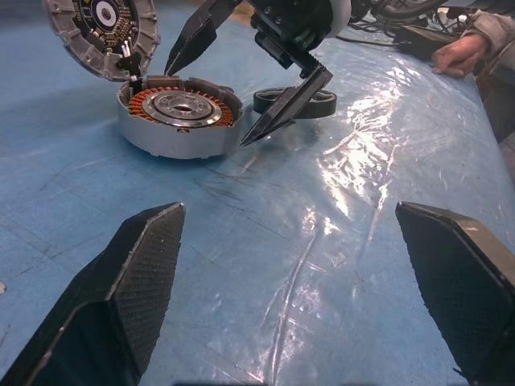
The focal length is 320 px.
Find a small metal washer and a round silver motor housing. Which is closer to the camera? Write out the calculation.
Small metal washer: at (181, 108), depth ≈ 23.2 cm
Round silver motor housing: at (163, 140), depth ≈ 21.0 cm
Compare the depths: 21.0 < 23.2
Closer to the camera: round silver motor housing
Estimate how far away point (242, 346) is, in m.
0.144
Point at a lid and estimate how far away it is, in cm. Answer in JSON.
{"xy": [97, 30], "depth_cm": 20.6}
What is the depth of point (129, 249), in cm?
6.9
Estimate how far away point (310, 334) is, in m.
0.156
